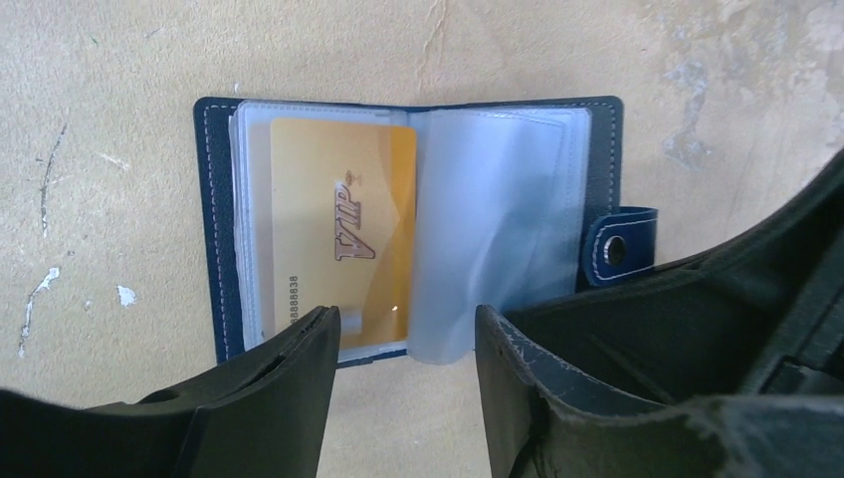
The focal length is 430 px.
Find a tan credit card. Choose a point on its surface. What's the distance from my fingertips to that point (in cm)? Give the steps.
Where the fingertips would meet: at (405, 315), depth ~ 14.8 cm
Tan credit card: at (343, 163), depth ~ 15.8 cm
Forward = object depth - fingertip depth = 15.8 - 14.8 = 1.0 cm
Right of the fingertips ~ -2.3 cm
Down from the fingertips ~ -5.4 cm
Straight-line distance = sqrt(forward**2 + right**2 + down**2) = sqrt(1.0**2 + (-2.3)**2 + (-5.4)**2) = 6.0 cm
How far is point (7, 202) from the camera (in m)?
0.131
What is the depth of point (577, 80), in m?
0.203
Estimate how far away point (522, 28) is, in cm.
18.9
